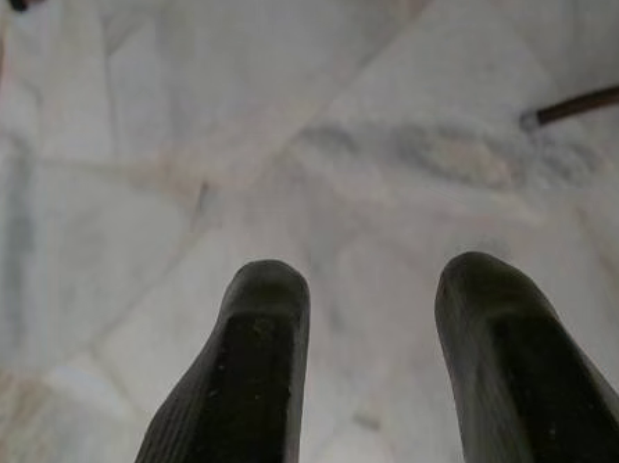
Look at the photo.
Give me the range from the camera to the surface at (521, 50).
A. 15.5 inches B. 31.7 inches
B.
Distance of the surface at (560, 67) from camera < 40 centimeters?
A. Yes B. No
B.
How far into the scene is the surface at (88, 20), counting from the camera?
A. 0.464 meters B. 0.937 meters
B.
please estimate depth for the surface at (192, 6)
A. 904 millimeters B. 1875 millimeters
A.
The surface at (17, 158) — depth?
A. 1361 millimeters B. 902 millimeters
B.
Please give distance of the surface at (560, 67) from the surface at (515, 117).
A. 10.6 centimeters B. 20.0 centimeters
A.
